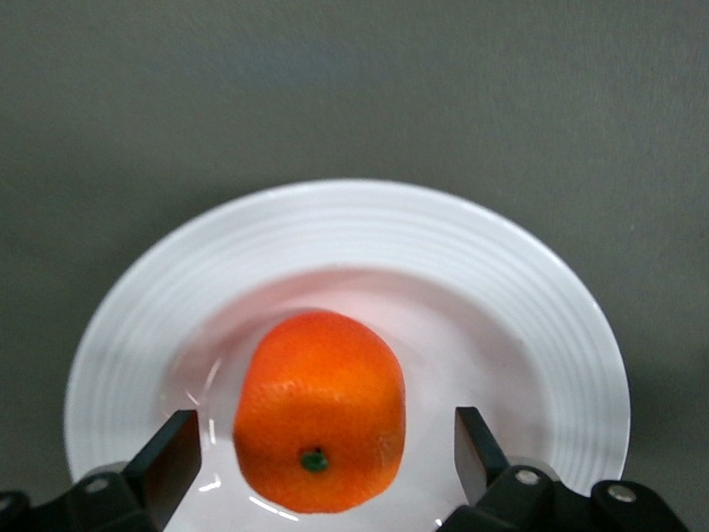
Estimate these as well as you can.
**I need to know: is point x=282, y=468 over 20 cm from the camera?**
Nope.

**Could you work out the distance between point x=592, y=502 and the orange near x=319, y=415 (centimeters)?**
7.4 cm.

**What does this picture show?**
A round orange fruit sits on a white plate on a plain grey surface, with two black gripper fingers reaching in from the bottom of the view.

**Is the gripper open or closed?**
The gripper is open.

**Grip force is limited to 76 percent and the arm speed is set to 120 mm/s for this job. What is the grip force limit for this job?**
The grip force limit is 76 percent.

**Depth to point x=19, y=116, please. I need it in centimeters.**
16.3 cm.

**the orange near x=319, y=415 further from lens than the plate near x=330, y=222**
Nope.

